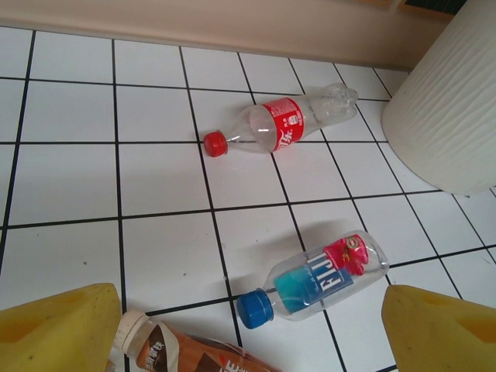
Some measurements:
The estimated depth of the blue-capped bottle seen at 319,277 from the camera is 28.4 centimetres.
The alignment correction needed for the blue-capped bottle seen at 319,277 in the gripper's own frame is 6.6 centimetres right and 12.8 centimetres down.
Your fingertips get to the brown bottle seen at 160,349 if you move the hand 6.8 centimetres left, 14.4 centimetres down and 8.6 centimetres forward.
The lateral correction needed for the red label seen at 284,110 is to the right.
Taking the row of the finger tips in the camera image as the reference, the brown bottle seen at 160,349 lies below it.
